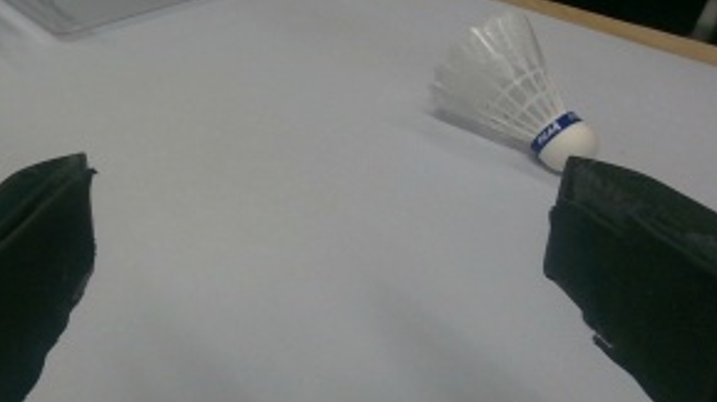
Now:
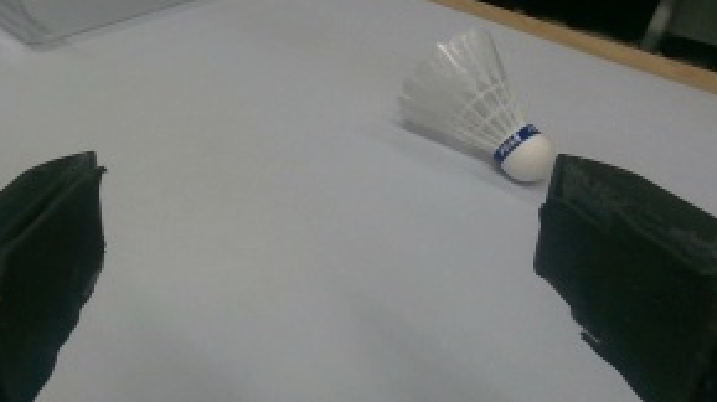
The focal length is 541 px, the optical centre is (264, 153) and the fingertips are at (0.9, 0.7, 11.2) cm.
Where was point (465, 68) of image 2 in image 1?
[500, 53]
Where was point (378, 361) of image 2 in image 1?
[396, 356]
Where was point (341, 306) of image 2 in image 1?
[360, 299]
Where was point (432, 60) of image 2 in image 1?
[466, 45]
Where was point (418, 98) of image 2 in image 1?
[450, 85]
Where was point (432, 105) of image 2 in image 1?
[466, 93]
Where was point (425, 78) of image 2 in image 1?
[458, 64]
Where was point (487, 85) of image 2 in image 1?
[524, 71]
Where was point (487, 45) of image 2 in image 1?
[525, 29]
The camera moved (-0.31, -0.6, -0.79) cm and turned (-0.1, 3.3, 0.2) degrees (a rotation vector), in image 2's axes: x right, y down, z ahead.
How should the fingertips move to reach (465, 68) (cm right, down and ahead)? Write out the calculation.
Match in image 1: (500, 53)
Lens distortion: small
With the camera's turn undone = (500, 53) rotated by (0.1, -3.3, -0.2) degrees = (464, 54)
Disparity in y = 54 − 68 = -14 px
Pixels from centre = 54 − 153 = -99 px
Depth = (focal length × move down − pixels from centre × move ahead) ÷ disparity = (541 × (-0.6) − (-99) × (-0.79)) ÷ (-14) = (-324.6 − 78.21) ÷ (-14) = -402.81 ÷ (-14) = 28.8 cm
Right of the camera = (x − centre x) × depth ÷ focal length = (465 − 264) × 28.8 ÷ 541 = 10.7 cm
Down from the camera = (y − centre y) × depth ÷ focal length = (68 − 153) × 28.8 ÷ 541 = -4.5 cm
From the fingertips = (right, down, depth) − fingertips = (10.7, -4.5, 28.8) − (0.9, 0.7, 11.2) = (9.8, -5.2, 17.6) cm
Would closing now pinch that exact spot? no
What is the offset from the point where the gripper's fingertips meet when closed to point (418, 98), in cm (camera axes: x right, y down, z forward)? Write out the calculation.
Match in image 1: (450, 85)
Lens distortion: small
With the camera's turn undone = (450, 85) rotated by (0.1, -3.3, -0.2) degrees = (416, 85)
Disparity in y = 85 − 98 = -13 px
Pixels from centre = 85 − 153 = -68 px
Depth = (focal length × move down − pixels from centre × move ahead) ÷ disparity = (541 × (-0.6) − (-68) × (-0.79)) ÷ (-13) = (-324.6 − 53.72) ÷ (-13) = -378.32 ÷ (-13) = 29.1 cm
Right of the camera = (x − centre x) × depth ÷ focal length = (418 − 264) × 29.1 ÷ 541 = 8.3 cm
Down from the camera = (y − centre y) × depth ÷ focal length = (98 − 153) × 29.1 ÷ 541 = -3.0 cm
From the fingertips = (right, down, depth) − fingertips = (8.3, -3.0, 29.1) − (0.9, 0.7, 11.2) = (7.4, -3.7, 17.9) cm
Would closing now pinch that exact spot? no
